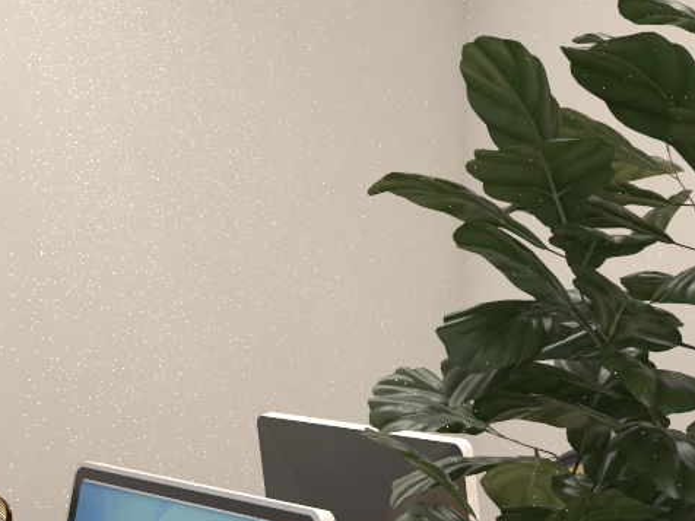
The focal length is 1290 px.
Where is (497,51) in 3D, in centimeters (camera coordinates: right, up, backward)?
(9, 12, -75)

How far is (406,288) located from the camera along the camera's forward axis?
12.3 ft

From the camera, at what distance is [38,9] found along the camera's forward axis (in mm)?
2937

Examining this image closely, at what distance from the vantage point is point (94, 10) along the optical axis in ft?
9.95

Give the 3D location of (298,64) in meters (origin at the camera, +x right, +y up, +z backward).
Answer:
(-0.13, 0.52, -3.45)

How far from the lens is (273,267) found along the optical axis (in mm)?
3401

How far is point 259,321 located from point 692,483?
107 inches

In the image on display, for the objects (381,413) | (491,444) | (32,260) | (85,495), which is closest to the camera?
(381,413)

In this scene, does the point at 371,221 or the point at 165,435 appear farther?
the point at 371,221

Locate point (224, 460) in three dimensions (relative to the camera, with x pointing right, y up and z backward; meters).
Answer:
(-0.31, -0.50, -3.30)

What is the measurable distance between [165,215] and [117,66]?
37cm

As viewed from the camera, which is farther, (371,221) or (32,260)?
(371,221)

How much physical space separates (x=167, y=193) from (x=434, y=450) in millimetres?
1407

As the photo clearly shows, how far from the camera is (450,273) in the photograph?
3.86 meters

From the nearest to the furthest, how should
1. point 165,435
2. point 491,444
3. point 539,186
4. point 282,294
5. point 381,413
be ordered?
point 539,186 → point 381,413 → point 165,435 → point 282,294 → point 491,444

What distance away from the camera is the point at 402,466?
2014 millimetres

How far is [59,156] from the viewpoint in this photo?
9.77 ft

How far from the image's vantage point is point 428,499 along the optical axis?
1.98 m

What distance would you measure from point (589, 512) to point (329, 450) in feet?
4.78

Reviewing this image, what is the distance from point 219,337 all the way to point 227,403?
17 cm

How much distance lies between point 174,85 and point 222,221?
1.18ft

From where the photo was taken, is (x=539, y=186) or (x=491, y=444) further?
(x=491, y=444)

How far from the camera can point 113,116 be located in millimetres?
3071
